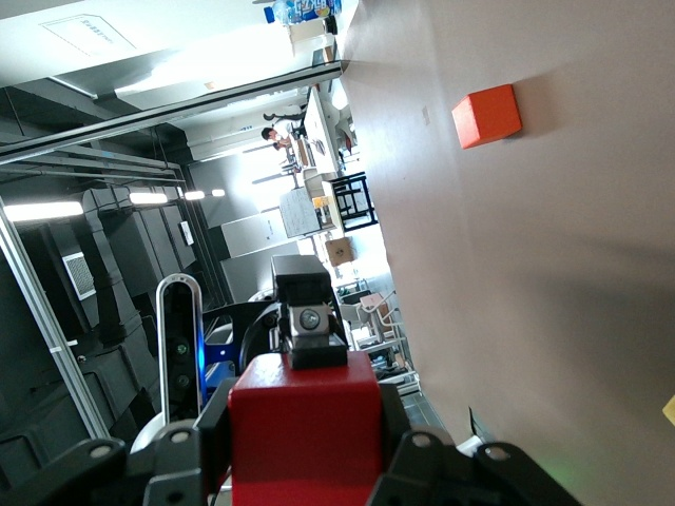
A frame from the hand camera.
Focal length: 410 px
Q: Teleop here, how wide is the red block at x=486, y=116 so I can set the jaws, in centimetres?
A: 6.5 cm
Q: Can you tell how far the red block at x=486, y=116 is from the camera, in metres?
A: 0.425 m
